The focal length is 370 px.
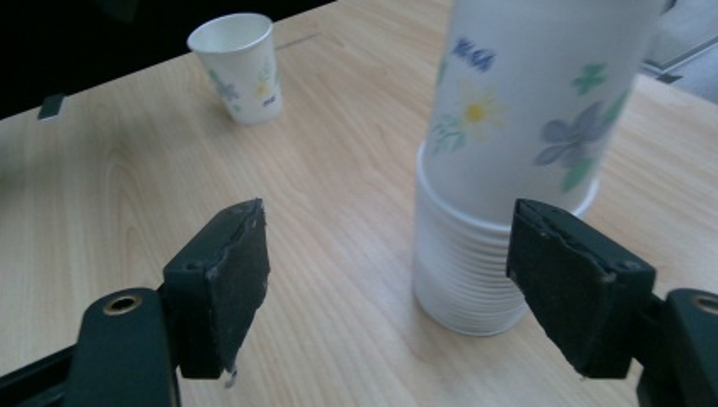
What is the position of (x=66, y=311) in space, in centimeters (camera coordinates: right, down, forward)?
(-19.9, 7.4, 24.9)

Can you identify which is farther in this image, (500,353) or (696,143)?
(696,143)

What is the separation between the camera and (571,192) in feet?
0.418

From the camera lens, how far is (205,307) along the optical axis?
0.066 meters

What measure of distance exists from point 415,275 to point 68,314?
0.234 m

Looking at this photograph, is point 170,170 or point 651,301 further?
point 170,170

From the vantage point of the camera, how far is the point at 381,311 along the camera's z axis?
0.228 metres

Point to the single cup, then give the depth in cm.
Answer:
(234, 66), 30.8 cm

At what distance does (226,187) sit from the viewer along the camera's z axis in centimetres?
31.1

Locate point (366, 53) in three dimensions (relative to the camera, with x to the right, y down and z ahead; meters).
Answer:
(0.010, -0.176, 0.432)

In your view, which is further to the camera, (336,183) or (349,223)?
(336,183)

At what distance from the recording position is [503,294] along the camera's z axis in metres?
0.172

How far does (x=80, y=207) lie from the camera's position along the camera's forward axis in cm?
31.2

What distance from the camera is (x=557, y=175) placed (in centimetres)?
12.3

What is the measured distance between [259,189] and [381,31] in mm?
282

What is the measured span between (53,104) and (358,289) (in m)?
0.439

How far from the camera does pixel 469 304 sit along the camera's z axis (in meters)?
0.184
